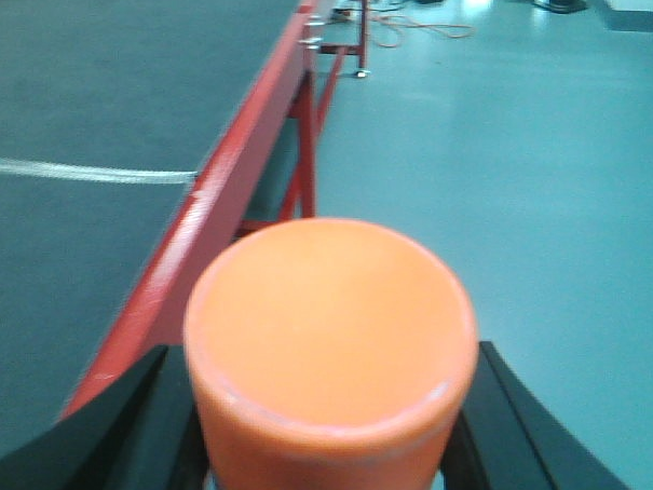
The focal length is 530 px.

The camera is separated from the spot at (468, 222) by 172.9 centimeters.
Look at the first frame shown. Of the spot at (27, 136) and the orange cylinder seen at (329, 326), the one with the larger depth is the spot at (27, 136).
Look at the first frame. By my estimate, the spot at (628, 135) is 209.1 centimeters from the camera.
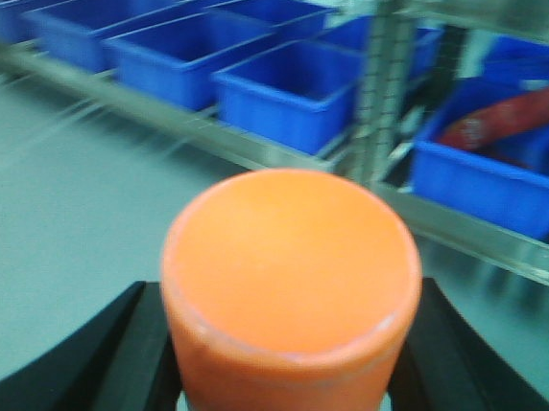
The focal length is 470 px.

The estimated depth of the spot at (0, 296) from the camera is 142.8 centimeters.
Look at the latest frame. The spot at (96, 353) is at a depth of 8.9 centimeters.
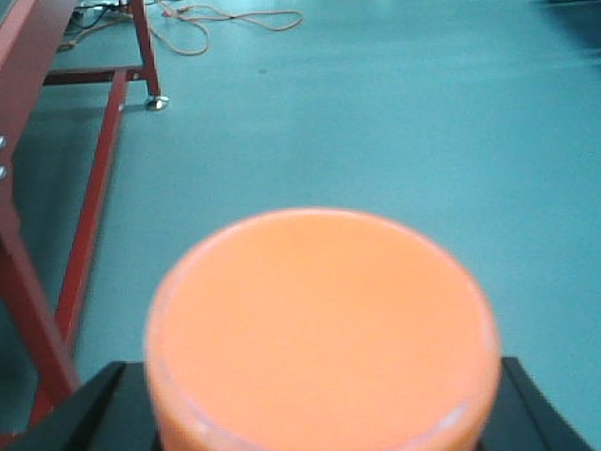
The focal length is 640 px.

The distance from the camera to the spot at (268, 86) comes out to 221.8 centimeters.
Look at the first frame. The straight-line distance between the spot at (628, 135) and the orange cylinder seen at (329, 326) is 235.6 centimeters.
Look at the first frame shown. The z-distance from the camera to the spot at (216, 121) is 78.3 centimeters.
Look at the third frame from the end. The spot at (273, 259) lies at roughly 9.9 centimeters from the camera.
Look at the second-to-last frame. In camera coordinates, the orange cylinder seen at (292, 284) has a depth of 8.8 centimeters.
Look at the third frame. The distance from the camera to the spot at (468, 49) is 238.3 centimeters.
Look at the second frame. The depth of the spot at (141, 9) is 180.8 centimeters.
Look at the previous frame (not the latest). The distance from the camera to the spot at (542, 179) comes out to 101.1 centimeters.
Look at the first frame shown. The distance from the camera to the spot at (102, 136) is 75.3 centimeters.
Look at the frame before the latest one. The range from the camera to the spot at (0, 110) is 213.6 centimeters.
